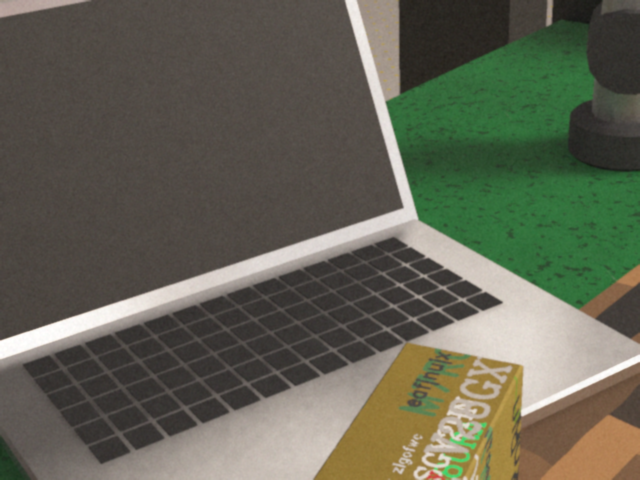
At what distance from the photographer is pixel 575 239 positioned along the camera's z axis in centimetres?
78.5

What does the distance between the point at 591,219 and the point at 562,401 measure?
0.245 m

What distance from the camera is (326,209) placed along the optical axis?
759mm

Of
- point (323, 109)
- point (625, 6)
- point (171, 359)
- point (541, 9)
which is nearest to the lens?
point (171, 359)

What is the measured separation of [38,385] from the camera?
62.4 centimetres

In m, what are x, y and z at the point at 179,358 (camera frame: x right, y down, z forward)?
(-0.080, 0.068, 0.643)

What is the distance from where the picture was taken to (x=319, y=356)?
63.7 cm

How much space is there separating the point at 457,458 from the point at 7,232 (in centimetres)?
42.6

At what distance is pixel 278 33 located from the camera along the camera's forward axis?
0.751 meters

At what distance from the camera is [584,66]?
111.7 centimetres

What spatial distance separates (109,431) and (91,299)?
0.389 ft

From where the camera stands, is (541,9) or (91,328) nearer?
(91,328)

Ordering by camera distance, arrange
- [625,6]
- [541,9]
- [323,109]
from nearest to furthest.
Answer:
1. [323,109]
2. [625,6]
3. [541,9]

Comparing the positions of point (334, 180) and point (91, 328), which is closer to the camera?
point (91, 328)

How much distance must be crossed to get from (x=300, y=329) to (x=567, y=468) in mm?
180

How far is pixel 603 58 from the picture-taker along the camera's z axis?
0.851 m

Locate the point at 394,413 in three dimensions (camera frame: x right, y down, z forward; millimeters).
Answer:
(21, 49, 315)

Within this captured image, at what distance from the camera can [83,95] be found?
684mm

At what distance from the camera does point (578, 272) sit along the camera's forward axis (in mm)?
742

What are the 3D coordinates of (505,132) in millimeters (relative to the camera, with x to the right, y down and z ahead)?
(159, -92, 968)

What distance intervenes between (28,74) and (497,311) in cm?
31.3

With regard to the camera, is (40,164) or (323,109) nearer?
(40,164)

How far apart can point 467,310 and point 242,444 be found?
0.177 metres
